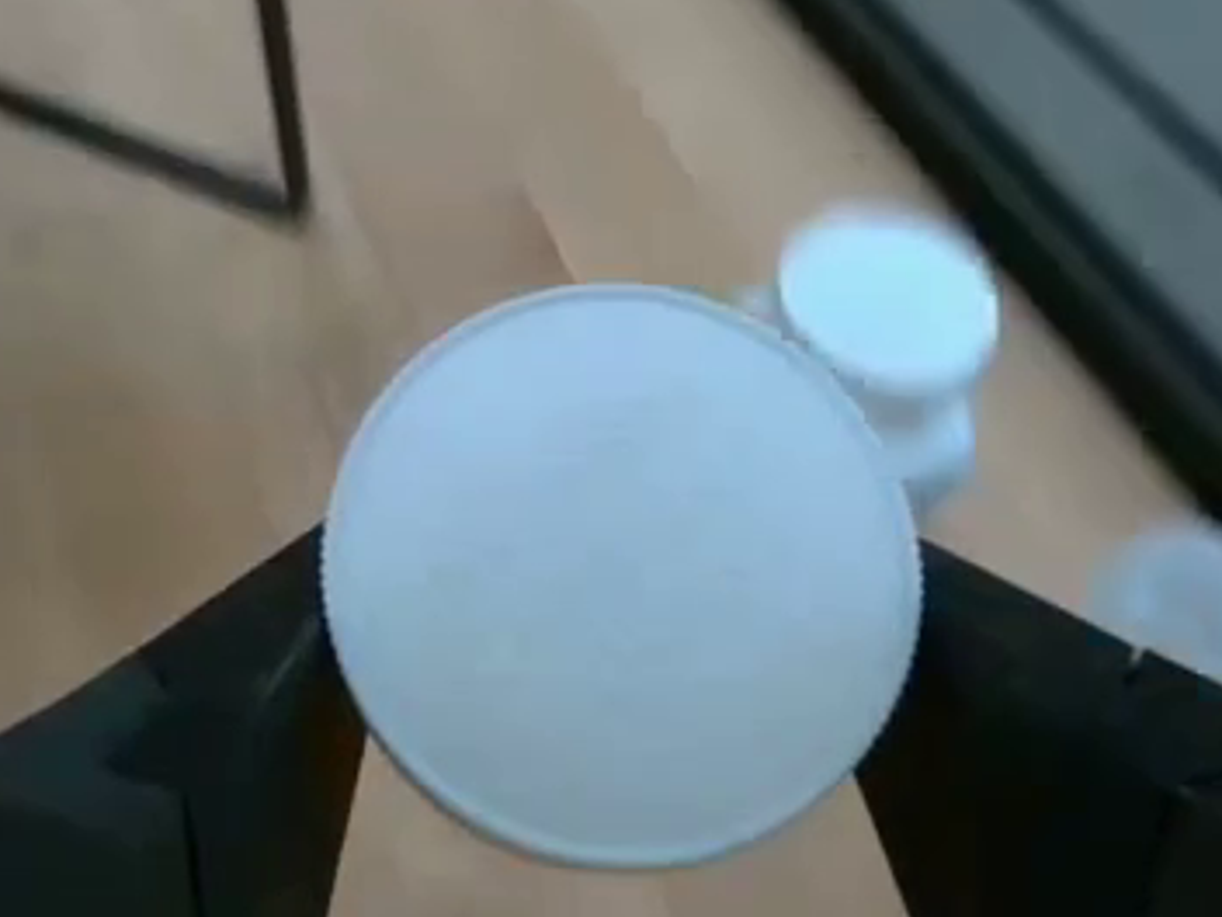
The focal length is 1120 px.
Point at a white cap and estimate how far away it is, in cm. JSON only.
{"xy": [626, 564], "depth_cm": 8.2}
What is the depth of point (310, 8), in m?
0.375
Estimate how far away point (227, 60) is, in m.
0.359
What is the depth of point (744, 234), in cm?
31.8
